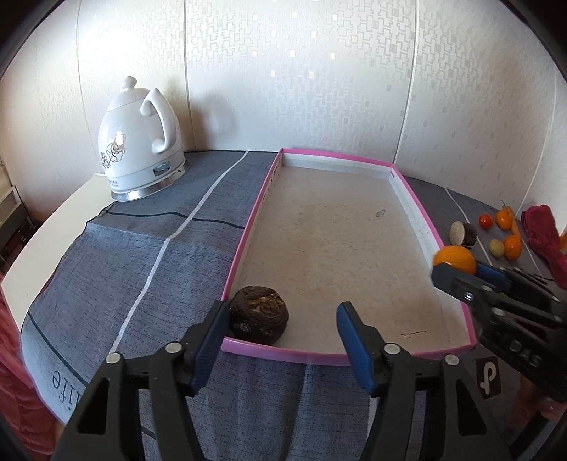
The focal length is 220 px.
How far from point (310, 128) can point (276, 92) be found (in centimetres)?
8.7

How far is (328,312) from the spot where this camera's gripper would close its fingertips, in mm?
48

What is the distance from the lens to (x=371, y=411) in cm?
10.3

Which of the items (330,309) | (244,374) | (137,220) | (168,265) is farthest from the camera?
(137,220)

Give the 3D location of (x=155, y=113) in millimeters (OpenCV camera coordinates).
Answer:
(-178, -189, 227)

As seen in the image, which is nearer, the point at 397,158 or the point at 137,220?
the point at 137,220

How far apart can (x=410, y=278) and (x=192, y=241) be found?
21.6cm

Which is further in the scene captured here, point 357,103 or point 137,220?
point 357,103

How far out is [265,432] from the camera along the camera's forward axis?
95mm

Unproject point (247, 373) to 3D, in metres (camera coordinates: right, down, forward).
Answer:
(-0.022, 0.083, 0.124)

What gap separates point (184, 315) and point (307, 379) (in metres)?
0.103

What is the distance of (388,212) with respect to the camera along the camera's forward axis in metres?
0.256

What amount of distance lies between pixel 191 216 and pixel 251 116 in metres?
0.225

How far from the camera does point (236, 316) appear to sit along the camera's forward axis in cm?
12.4

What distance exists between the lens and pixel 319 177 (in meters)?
0.308

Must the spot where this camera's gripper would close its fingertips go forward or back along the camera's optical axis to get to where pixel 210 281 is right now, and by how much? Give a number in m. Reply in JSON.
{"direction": "forward", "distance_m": 0.043}

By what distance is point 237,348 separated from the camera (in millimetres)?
116

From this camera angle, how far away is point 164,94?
31.0 cm

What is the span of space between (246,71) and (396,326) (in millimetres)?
409

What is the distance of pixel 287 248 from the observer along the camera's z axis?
205 mm

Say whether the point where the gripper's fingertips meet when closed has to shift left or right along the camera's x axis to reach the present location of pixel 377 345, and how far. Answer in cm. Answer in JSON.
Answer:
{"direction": "right", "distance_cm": 4.0}

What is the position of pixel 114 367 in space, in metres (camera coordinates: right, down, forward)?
(-0.061, 0.044, 0.052)

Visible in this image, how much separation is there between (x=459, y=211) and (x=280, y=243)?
1.050 feet

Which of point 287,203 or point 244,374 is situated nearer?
point 244,374

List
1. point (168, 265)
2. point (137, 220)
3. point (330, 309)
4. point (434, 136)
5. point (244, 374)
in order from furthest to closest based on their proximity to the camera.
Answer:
point (434, 136) → point (137, 220) → point (168, 265) → point (330, 309) → point (244, 374)

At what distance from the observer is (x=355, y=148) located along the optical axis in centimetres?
33.9

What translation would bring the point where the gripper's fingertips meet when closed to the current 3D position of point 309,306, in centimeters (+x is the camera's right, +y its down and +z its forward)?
(2.2, 1.1, 3.2)
